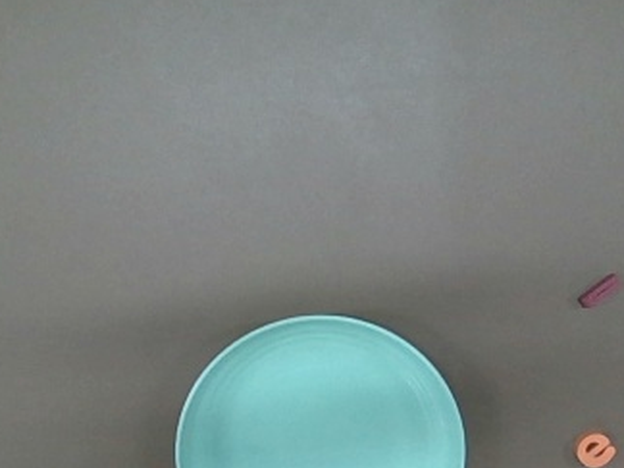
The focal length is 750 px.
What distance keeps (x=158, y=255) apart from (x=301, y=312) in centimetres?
10.5

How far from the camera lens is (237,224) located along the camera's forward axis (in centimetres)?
51.0

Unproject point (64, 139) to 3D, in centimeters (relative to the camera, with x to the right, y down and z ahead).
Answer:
(-16.5, -6.2, 50.6)

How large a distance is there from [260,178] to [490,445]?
0.25 m

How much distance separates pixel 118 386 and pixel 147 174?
149 mm

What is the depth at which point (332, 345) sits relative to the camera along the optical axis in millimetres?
510

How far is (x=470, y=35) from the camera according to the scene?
0.50 meters

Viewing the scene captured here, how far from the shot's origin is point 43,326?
0.51 m

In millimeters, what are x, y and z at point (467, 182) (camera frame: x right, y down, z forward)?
(104, -34, 509)

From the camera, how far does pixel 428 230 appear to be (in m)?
0.51

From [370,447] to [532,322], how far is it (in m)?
0.14

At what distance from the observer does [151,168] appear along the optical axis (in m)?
0.51

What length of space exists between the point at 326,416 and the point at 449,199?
172 millimetres

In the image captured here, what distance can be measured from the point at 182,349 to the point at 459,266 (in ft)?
0.66

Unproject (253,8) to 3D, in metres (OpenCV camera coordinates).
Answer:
(-0.038, -0.144, 0.502)

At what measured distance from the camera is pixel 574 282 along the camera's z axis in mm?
513

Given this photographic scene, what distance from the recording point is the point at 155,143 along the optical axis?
507mm

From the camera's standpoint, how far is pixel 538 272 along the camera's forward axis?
512 mm
